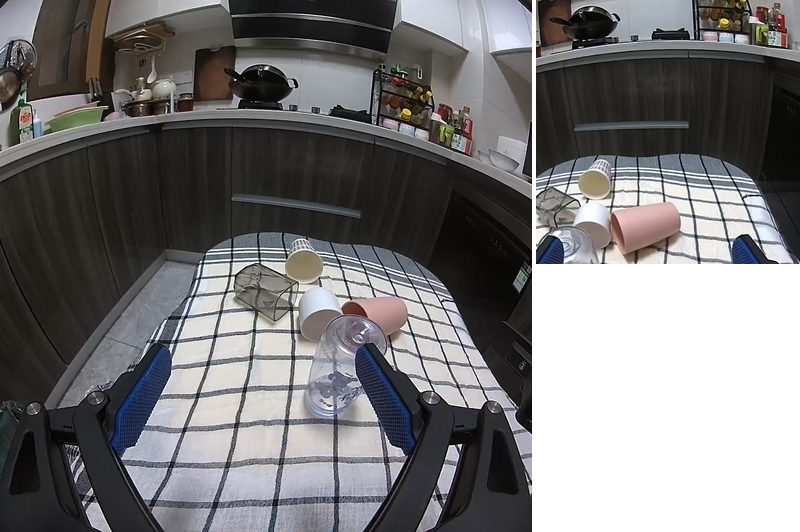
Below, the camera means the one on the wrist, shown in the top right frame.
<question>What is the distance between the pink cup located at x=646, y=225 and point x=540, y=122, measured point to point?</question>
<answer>1064 mm.</answer>
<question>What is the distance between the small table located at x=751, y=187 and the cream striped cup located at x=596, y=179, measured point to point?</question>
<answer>370 mm.</answer>
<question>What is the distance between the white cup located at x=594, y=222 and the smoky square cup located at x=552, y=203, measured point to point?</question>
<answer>120 mm.</answer>
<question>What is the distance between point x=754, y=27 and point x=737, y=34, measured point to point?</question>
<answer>120 mm.</answer>
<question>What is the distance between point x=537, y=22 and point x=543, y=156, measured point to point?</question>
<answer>1062 mm.</answer>
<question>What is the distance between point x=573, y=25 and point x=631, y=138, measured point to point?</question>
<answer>711 mm.</answer>
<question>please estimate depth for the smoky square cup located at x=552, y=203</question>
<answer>382 mm.</answer>
